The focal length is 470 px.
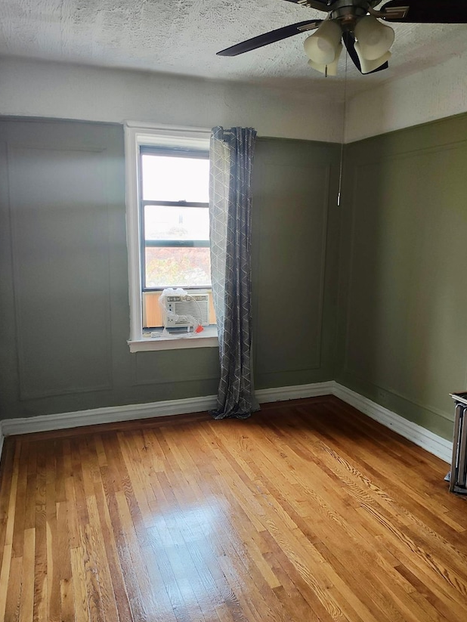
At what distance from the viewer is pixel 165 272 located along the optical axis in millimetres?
3978

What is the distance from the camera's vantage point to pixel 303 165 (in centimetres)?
410

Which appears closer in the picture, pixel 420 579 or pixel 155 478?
pixel 420 579

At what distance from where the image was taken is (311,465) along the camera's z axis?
10.4 feet

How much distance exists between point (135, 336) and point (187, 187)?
4.28 ft

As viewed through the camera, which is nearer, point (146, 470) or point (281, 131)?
point (146, 470)

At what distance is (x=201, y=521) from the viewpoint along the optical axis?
8.36 ft

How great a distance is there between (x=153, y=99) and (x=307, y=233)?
5.47ft

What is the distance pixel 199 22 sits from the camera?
2.61 m

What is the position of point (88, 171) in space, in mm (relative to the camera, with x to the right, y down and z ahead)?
(-1069, -1027, 3492)

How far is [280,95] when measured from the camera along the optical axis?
392 cm

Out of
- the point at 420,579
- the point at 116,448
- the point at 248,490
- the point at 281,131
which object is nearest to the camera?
the point at 420,579

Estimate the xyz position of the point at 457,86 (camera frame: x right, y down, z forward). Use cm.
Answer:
(144, -144, 305)

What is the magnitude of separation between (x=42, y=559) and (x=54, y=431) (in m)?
1.46

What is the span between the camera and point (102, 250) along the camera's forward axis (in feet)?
11.8

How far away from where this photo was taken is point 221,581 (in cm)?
212

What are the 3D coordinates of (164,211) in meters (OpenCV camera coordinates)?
(-0.56, -0.81, 3.88)

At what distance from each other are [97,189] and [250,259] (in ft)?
4.30

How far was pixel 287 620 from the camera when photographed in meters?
1.90

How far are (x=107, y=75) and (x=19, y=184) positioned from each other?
1014mm

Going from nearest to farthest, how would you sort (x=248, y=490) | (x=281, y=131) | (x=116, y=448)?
(x=248, y=490) < (x=116, y=448) < (x=281, y=131)

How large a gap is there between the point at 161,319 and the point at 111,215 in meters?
0.95

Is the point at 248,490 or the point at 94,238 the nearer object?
the point at 248,490
